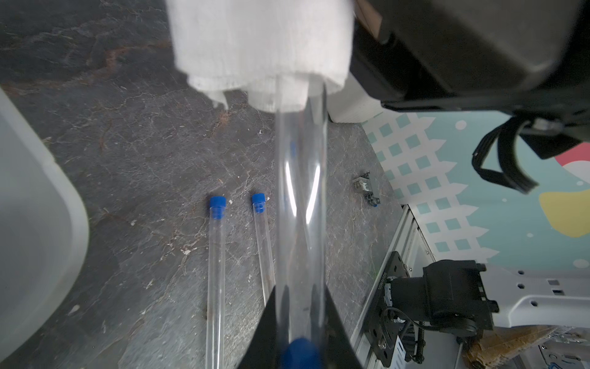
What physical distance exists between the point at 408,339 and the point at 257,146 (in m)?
0.420

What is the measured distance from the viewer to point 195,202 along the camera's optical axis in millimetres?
205

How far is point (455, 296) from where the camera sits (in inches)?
11.27

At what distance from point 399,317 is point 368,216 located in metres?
0.170

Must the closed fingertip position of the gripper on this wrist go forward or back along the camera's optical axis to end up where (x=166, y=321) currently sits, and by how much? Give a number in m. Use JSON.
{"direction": "forward", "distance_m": 0.065}

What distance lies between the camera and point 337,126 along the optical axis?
0.474 metres

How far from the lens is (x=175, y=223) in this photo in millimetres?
187

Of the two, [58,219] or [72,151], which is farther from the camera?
[72,151]

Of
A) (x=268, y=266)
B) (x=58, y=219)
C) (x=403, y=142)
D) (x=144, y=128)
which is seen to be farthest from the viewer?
(x=403, y=142)

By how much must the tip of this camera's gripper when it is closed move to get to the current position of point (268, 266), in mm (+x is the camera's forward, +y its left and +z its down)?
(141, 33, 44)

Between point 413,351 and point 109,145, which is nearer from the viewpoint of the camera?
point 109,145

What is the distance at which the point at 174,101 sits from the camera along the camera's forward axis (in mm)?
225

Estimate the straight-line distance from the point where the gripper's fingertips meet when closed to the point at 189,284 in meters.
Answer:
0.130

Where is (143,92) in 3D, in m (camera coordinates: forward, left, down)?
(0.205, 0.154, -0.082)

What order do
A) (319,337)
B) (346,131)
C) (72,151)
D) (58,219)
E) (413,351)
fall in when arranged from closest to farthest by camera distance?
(319,337), (58,219), (72,151), (413,351), (346,131)

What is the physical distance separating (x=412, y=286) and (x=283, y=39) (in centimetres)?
39.3

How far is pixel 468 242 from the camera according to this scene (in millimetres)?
556

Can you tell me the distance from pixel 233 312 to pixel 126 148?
0.169 metres

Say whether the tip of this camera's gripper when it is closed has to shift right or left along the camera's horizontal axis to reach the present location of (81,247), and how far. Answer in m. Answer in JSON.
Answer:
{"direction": "left", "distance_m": 0.105}

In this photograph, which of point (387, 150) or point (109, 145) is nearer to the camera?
point (109, 145)

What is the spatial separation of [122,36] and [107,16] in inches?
0.82

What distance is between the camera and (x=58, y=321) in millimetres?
126

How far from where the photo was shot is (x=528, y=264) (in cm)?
49.7

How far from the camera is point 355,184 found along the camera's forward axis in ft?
1.438

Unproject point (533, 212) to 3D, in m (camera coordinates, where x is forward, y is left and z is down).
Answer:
(0.462, -0.531, 0.069)

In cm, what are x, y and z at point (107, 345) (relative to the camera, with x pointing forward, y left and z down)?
(13.6, 12.6, 10.3)

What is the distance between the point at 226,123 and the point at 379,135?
48.2 cm
